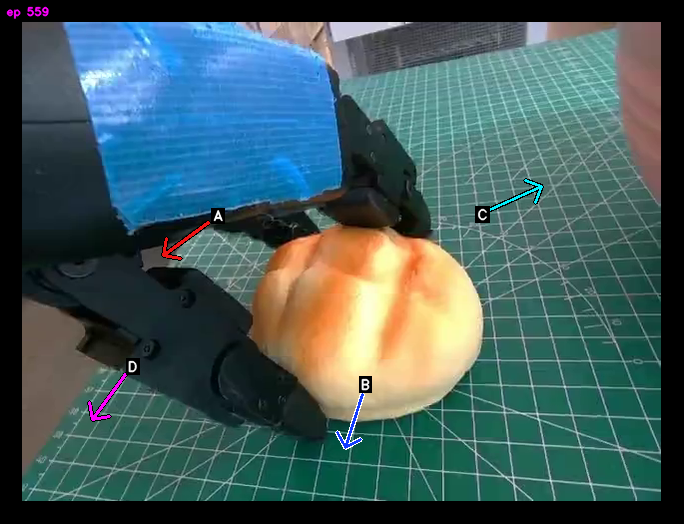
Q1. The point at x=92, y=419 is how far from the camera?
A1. 15.6 centimeters

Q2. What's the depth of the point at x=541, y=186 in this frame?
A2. 20.0 centimeters

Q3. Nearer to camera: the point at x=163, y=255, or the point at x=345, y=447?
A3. the point at x=345, y=447

